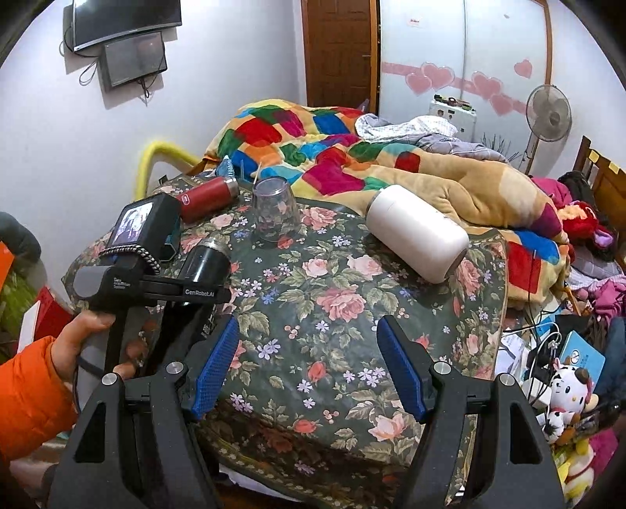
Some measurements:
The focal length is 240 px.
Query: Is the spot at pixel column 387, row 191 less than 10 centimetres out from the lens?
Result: no
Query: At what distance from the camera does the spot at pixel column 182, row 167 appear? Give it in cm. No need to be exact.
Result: 142 centimetres
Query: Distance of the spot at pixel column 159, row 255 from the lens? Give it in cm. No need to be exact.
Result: 18 centimetres
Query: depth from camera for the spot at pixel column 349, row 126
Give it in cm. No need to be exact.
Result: 94 centimetres
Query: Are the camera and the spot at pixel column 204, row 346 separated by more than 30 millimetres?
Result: yes
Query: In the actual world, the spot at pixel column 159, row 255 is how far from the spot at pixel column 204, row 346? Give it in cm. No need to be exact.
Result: 13 centimetres
